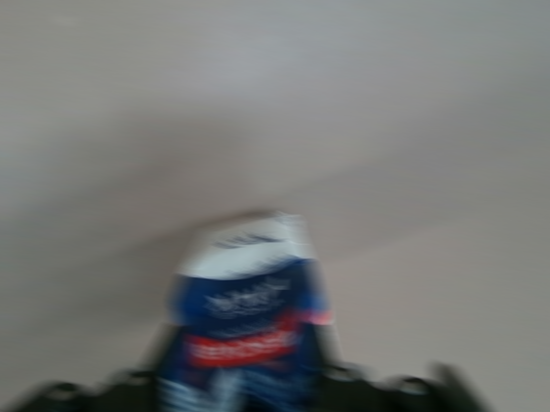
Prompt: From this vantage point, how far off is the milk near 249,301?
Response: 15.6cm.

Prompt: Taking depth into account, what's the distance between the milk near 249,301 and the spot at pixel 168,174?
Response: 19.7cm.

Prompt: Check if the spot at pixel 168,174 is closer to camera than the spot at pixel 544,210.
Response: Yes.

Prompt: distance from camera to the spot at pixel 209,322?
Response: 14.6cm.

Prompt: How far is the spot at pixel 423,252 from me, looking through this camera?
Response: 38.2cm.

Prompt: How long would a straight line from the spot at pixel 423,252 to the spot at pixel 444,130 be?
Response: 12.2cm.

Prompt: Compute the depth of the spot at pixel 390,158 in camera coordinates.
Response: 34.9cm.

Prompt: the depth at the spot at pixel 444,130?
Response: 35.0cm.

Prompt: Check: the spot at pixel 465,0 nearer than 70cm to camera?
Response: Yes.

